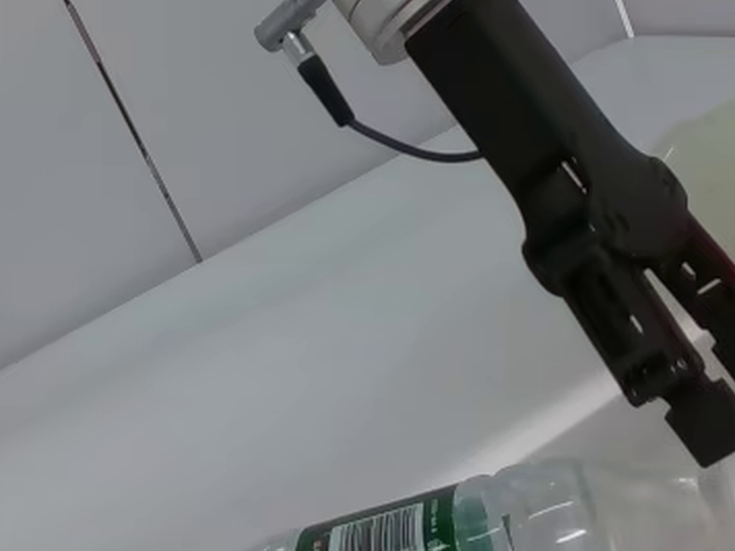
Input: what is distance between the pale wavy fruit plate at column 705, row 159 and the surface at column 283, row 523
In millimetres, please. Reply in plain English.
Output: That's roughly 261 mm.
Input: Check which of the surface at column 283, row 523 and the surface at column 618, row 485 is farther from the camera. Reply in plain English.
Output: It's the surface at column 283, row 523.
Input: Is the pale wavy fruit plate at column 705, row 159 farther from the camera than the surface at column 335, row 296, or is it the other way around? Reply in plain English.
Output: Probably the surface at column 335, row 296.
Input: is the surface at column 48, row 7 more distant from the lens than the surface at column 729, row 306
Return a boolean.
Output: True
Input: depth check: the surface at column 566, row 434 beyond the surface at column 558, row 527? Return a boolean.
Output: True
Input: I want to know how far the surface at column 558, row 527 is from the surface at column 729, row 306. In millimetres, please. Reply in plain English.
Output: About 84 mm apart.
